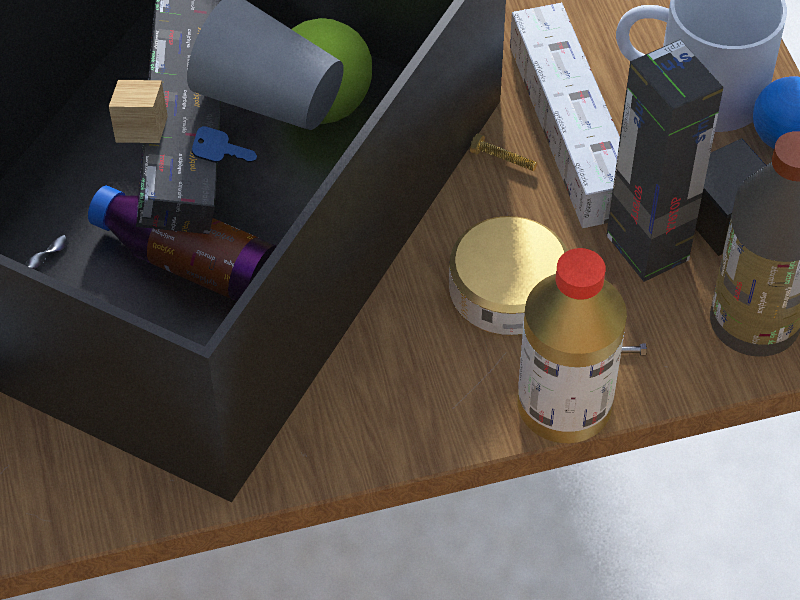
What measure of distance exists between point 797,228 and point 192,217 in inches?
16.00

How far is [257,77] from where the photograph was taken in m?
1.25

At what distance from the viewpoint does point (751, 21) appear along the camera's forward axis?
4.633 ft

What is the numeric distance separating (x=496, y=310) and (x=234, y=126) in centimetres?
27.4

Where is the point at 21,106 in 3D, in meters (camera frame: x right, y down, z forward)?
(-0.279, -0.143, 1.366)

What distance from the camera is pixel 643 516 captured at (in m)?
2.18

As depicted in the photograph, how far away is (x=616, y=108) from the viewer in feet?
4.67

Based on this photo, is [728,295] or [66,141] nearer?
[728,295]

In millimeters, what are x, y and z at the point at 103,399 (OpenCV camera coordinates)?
(-192, 64, 1199)

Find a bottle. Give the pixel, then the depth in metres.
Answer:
(571, 350), 1.159 metres

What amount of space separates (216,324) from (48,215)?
0.533 ft

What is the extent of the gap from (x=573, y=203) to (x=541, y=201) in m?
0.02

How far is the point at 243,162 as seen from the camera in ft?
4.56

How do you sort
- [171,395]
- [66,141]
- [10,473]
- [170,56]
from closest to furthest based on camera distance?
[171,395], [10,473], [170,56], [66,141]

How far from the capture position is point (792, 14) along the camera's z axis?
2.66m

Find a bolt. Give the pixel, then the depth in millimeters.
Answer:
(500, 152), 1383 millimeters

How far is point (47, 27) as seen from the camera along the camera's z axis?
1.36 metres

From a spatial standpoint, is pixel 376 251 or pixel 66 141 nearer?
pixel 376 251

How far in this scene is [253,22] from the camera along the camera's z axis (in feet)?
4.11
